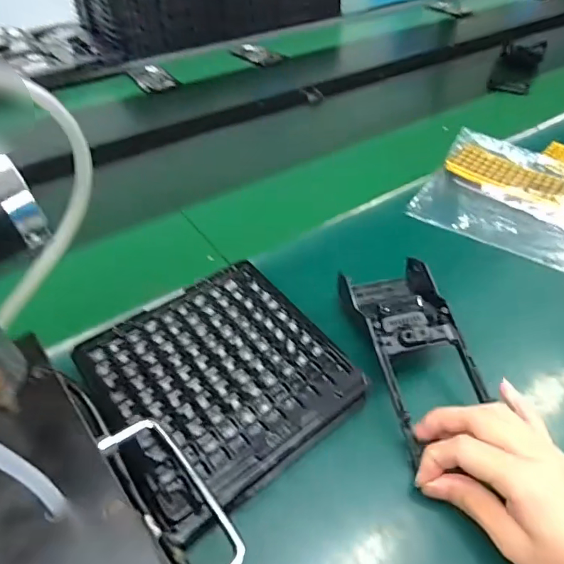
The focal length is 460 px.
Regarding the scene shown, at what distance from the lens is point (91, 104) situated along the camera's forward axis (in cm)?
94.5

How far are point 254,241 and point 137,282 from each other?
0.681 feet

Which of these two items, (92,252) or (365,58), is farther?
(365,58)

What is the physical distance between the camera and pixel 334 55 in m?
1.196

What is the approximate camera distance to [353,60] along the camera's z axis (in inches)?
48.28

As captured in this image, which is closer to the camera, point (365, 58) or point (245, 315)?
point (245, 315)

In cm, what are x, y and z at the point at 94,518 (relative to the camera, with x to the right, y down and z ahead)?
(-10.1, 12.8, 25.7)

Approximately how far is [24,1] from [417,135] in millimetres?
1620

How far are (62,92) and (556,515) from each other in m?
0.979

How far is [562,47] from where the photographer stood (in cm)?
100.8

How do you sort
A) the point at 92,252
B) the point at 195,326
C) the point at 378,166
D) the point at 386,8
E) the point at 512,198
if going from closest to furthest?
the point at 195,326 < the point at 512,198 < the point at 92,252 < the point at 378,166 < the point at 386,8

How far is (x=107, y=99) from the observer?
966mm

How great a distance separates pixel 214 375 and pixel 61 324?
0.305 m

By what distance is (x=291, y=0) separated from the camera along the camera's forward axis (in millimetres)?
1062

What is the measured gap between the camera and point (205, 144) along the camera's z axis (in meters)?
0.721

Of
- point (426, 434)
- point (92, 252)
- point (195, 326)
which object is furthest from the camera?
point (92, 252)

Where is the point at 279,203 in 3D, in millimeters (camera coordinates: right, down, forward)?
(-3, -136, 788)

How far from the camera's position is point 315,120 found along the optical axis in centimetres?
77.7

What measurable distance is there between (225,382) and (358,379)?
97mm

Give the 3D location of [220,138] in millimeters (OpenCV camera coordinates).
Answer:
(-98, -229, 730)

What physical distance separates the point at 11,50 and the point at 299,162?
2.205ft

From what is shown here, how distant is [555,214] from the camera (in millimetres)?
494

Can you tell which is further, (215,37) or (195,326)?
(215,37)
